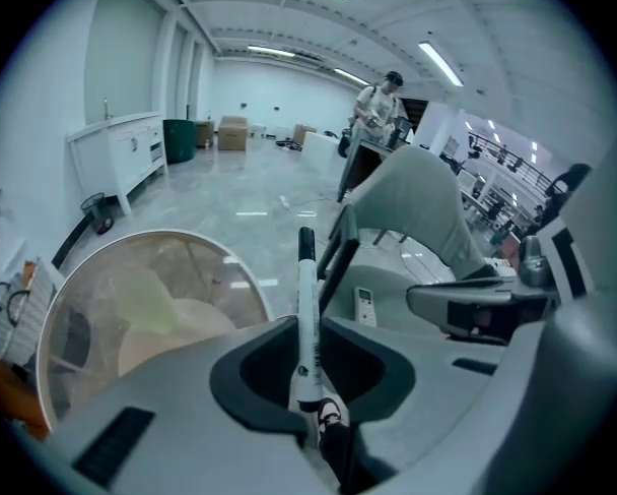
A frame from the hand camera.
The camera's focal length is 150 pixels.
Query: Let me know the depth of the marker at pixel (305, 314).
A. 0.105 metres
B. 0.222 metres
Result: A.
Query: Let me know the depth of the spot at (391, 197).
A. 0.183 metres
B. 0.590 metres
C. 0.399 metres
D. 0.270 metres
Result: C.
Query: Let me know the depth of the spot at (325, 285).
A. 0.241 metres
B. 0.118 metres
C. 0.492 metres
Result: A.
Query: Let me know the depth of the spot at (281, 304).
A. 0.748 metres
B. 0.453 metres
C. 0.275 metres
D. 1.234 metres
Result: A.
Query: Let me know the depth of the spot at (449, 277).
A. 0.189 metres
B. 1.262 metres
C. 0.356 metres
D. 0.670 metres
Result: B.
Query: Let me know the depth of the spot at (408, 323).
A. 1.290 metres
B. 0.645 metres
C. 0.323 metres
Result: C.
